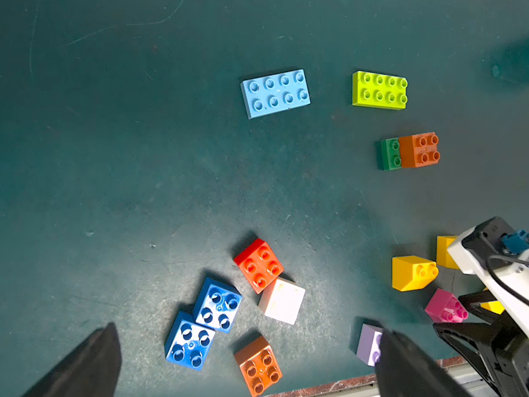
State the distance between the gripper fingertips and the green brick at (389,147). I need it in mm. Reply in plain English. About 279 mm from the green brick at (389,147).
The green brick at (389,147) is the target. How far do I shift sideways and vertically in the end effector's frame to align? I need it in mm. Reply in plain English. In the gripper's frame, pointing the fingers straight at the green brick at (389,147) calls for a shift of 148 mm to the right and 26 mm down.
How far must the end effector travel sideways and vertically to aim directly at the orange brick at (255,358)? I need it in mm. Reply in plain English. The offset is 5 mm to the right and 164 mm down.
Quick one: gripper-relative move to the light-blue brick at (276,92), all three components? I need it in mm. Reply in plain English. The move is 25 mm to the right, 30 mm up and 219 mm forward.
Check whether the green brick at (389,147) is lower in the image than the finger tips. No.
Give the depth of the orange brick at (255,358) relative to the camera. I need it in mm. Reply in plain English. I'd estimate 267 mm.
